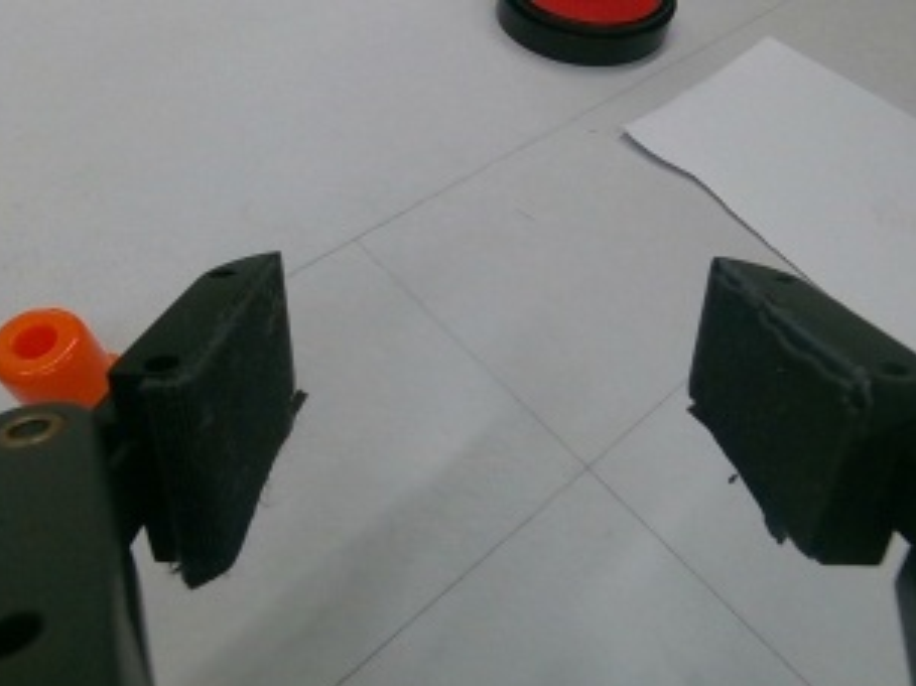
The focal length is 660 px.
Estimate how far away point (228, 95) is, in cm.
22.1
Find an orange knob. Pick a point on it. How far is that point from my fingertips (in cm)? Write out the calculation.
Where the fingertips would meet: pixel (479, 334), depth ≈ 10.8 cm
Orange knob: pixel (46, 358), depth ≈ 12.0 cm
Ahead = object depth - fingertip depth = 12.0 - 10.8 = 1.2 cm
Right of the fingertips ≈ -7.9 cm
Down from the fingertips ≈ 0.4 cm
Straight-line distance = √(ahead² + right² + down²) = √(1.2² + (-7.9)² + 0.4²) = 8.0 cm
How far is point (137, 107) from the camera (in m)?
0.215
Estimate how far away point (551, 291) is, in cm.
18.2
